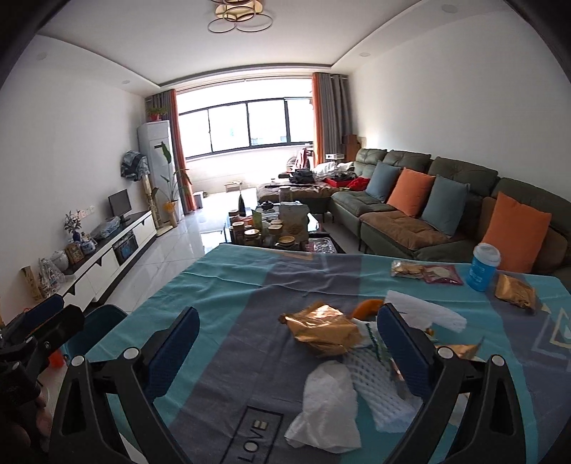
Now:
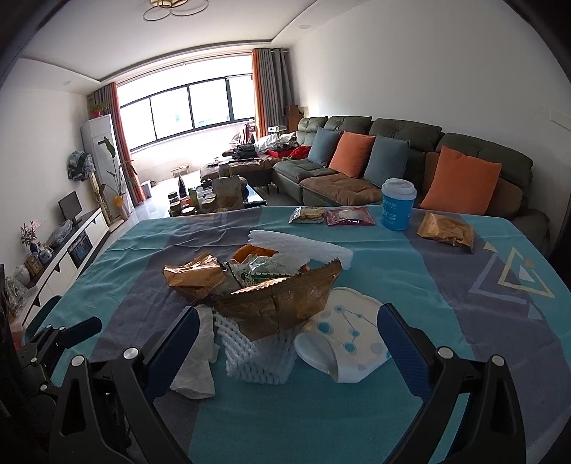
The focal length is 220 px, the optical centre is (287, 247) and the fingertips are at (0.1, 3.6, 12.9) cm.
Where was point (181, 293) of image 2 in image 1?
[308, 347]
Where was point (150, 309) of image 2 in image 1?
[265, 360]
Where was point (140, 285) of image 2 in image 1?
[243, 326]
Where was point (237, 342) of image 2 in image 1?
[387, 401]
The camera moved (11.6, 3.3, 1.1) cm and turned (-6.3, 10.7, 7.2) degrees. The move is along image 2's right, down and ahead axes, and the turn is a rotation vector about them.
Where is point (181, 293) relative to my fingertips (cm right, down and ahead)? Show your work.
Same point in image 1: (308, 347)
Lens distortion: too large to triangulate
Depth by eye: about 22.5 cm
Right of the camera: about -12.1 cm
Down from the camera: about 5.2 cm
Offset = (right, down, depth) - fingertips = (-12.1, 5.2, 22.5) - (0.1, 3.6, 12.9) = (-12.2, 1.6, 9.6) cm
Would closing now pinch that exact spot? no
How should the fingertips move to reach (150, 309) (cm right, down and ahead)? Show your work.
Same point in image 1: (265, 360)
Lens distortion: too large to triangulate
Depth by eye: about 22.5 cm
Right of the camera: about -17.1 cm
Down from the camera: about 7.7 cm
Offset = (right, down, depth) - fingertips = (-17.1, 7.7, 22.5) - (0.1, 3.6, 12.9) = (-17.2, 4.1, 9.6) cm
Would closing now pinch that exact spot? no
